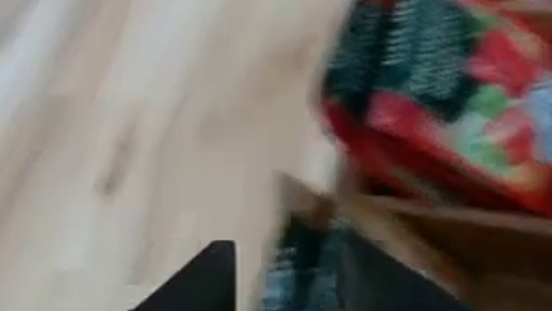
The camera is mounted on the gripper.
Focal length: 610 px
**Question:** Camera distance of point column 19, row 213?
(a) 17.6 cm
(b) 26.2 cm
**Answer:** b

**Question:** Camera distance of point column 491, row 17?
(a) 18.9 cm
(b) 63.8 cm
(c) 117.2 cm
(d) 34.8 cm
**Answer:** a

**Question:** Camera distance of point column 168, row 300?
(a) 7.7 cm
(b) 12.1 cm
**Answer:** a

